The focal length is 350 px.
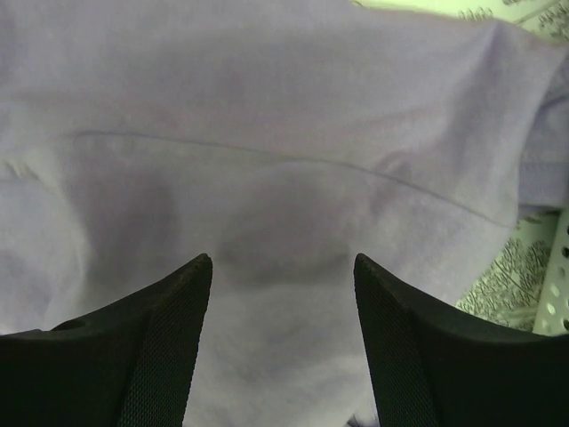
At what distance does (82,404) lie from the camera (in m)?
0.06

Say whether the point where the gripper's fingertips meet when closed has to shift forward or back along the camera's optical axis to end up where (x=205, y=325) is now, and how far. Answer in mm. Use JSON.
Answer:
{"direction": "forward", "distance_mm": 22}

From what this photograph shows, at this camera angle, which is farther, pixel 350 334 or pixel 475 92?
pixel 350 334

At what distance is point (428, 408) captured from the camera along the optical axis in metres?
0.07

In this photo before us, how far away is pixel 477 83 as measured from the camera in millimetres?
151

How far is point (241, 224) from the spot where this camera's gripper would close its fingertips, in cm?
2.6

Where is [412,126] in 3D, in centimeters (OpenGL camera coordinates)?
(5.6, 4.0, -15.4)

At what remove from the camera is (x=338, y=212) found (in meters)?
0.16

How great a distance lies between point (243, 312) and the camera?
173mm

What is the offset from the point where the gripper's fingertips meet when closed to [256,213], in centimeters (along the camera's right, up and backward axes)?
(-1.1, 2.1, -0.9)

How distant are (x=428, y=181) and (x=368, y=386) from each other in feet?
0.36

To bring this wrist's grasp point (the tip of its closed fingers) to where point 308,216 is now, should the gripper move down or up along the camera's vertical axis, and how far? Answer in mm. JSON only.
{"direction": "up", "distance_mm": 20}

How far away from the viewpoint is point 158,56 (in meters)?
0.13

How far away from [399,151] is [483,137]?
0.133 feet

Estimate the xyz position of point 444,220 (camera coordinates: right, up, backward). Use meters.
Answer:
(0.078, -0.001, -0.170)

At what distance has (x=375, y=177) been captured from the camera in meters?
0.16

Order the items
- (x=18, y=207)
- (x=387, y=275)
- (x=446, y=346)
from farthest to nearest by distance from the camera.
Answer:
1. (x=18, y=207)
2. (x=387, y=275)
3. (x=446, y=346)

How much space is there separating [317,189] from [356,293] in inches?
1.91

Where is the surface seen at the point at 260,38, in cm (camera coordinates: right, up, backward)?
(-1.0, 6.9, -13.3)

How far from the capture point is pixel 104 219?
150 millimetres

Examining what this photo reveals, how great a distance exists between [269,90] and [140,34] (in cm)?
5.1

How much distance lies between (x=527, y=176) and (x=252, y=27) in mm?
147

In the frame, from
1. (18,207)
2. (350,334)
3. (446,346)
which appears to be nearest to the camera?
(446,346)

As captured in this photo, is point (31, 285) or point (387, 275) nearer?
point (387, 275)

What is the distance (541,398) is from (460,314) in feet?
0.13

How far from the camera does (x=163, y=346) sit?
9.2 centimetres

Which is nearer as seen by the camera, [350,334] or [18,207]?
[18,207]
